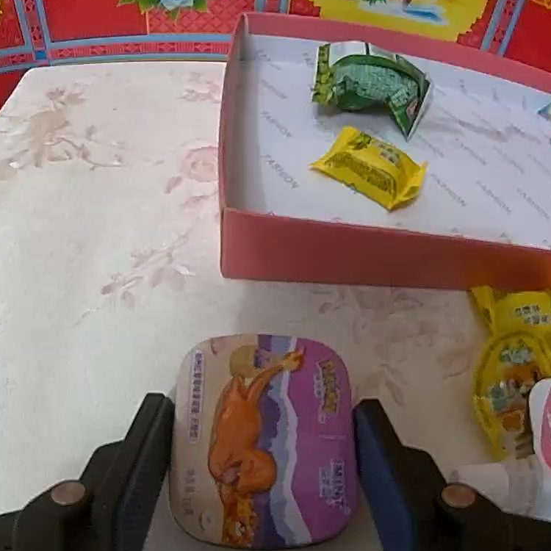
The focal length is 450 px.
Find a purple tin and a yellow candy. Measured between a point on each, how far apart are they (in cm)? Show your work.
Purple tin: at (267, 441), depth ≈ 10.5 cm
Yellow candy: at (370, 167), depth ≈ 17.5 cm
Difference across the image ≈ 9.7 cm
Depth difference = 17.5 - 10.5 = 7.0 cm
Distance = √(difference across the image² + depth difference²) = √(9.7² + 7.0²) = 12.0 cm
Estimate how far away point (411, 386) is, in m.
0.14
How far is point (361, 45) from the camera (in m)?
0.20
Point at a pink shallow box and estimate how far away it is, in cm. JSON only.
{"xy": [425, 261], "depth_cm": 14.5}
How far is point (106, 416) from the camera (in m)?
0.12
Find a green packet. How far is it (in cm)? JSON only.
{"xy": [370, 84], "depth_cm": 19.8}
